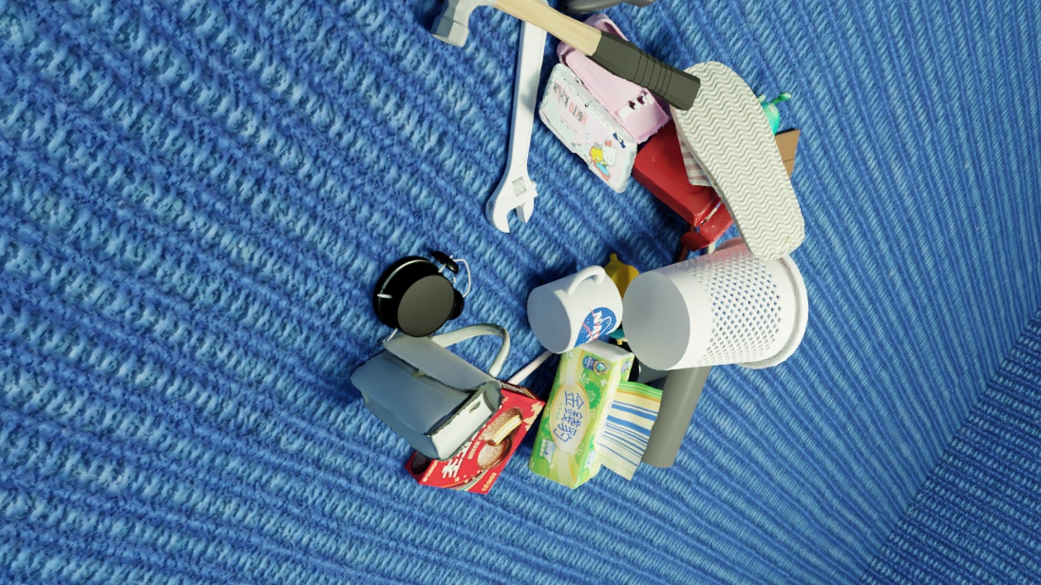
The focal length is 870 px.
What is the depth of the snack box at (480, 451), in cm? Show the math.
Edges: (424, 485), (539, 398)
Real span: about 19.1 cm
Span in the image = sqrt((539 - 424)^2 + (485 - 398)^2) = 144 px
Distance from the camera = focal length * real span / span in the image = 870 * 19.1 / 144 = 115.4 cm
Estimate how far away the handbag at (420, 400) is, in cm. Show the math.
Edges: (351, 383), (500, 383)
Real span: about 17.1 cm
Span in the image = 500 - 351 = 149 px
Distance from the camera = focal length * real span / span in the image = 870 * 17.1 / 149 = 99.8 cm
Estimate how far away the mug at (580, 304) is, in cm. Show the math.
Edges: (530, 328), (618, 292)
Real span: about 12.5 cm
Span in the image = sqrt((618 - 530)^2 + (328 - 292)^2) = 95 px
Distance from the camera = focal length * real span / span in the image = 870 * 12.5 / 95 = 114.5 cm
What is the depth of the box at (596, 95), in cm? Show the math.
Edges: (558, 43), (648, 139)
Real span: about 16.0 cm
Span in the image = sqrt((648 - 558)^2 + (139 - 43)^2) = 132 px
Distance from the camera = focal length * real span / span in the image = 870 * 16.0 / 132 = 105.5 cm
